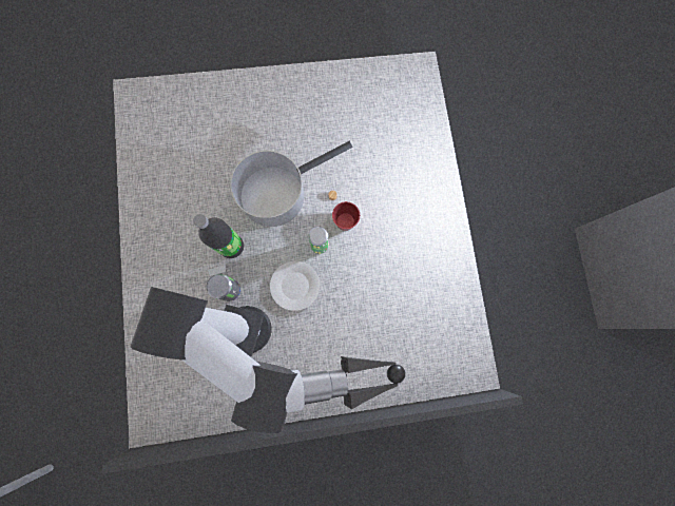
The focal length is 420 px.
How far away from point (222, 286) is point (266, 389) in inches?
16.17

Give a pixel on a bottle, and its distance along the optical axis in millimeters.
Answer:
[218,236], 1054 millimeters

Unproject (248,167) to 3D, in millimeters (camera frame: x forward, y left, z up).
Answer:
(1247, 264, 255)

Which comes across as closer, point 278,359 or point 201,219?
point 201,219

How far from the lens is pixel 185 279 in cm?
124.5

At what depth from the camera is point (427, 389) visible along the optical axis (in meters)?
1.20

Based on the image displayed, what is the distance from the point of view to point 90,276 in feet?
6.15

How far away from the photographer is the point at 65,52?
6.783ft

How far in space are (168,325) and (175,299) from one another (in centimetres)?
4.5

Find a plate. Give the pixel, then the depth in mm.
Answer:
(294,286), 1241 mm

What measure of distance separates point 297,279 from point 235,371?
0.49 m

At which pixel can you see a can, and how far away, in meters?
(319, 239), 1.134 meters

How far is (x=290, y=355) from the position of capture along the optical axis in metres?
1.21

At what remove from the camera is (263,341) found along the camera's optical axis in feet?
3.88

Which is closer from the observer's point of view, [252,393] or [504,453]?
[252,393]

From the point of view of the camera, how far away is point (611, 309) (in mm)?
1748

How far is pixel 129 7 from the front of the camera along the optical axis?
6.943 ft

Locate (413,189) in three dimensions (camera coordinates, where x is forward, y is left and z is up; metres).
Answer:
(1.304, -0.242, 0.202)

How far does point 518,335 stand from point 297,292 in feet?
3.77

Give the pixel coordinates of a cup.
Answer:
(346, 215)

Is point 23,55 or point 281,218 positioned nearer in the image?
point 281,218
